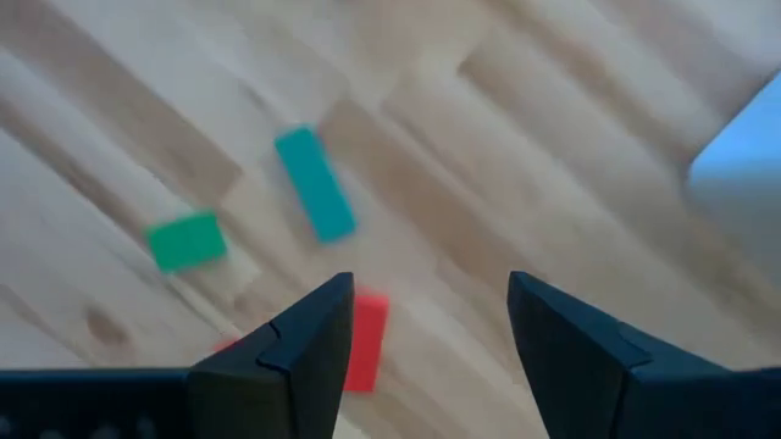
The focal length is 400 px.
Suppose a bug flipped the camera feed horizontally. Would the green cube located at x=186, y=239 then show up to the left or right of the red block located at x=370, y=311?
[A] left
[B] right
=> B
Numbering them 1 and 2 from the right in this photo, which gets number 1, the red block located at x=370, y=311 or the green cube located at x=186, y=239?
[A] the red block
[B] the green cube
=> A
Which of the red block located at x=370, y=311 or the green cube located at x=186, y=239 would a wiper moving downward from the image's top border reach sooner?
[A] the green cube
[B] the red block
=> A
